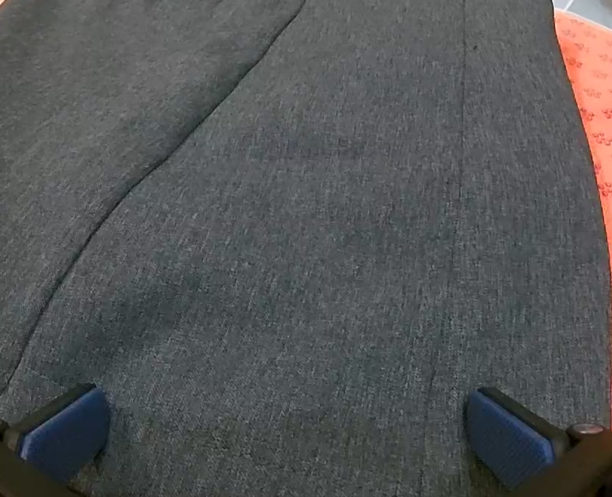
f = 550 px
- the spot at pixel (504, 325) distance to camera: 161 mm
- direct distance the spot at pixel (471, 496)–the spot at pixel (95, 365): 101 mm
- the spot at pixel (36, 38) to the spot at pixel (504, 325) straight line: 276 mm
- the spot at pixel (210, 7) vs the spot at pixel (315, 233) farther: the spot at pixel (210, 7)
